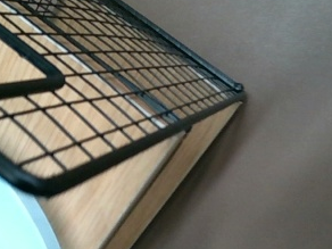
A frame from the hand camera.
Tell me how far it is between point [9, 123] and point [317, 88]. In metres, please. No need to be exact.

0.20 metres or so.

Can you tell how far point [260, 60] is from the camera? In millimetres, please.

309 millimetres from the camera.

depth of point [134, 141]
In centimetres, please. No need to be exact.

Somewhere near 12 centimetres.

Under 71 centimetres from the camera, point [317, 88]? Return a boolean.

True

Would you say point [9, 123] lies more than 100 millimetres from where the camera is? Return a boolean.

True

